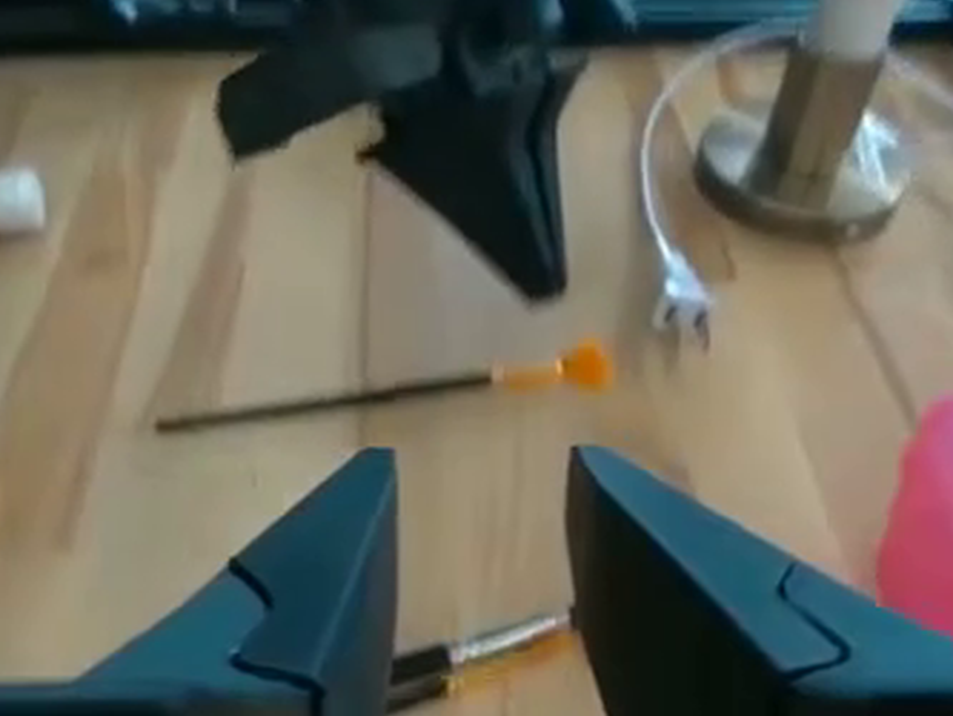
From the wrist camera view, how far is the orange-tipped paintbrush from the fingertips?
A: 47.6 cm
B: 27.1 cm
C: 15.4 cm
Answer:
B
